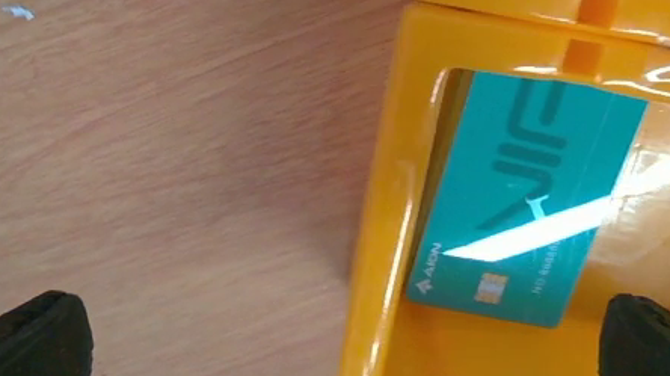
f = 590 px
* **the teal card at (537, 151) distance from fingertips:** 4.1 inches.
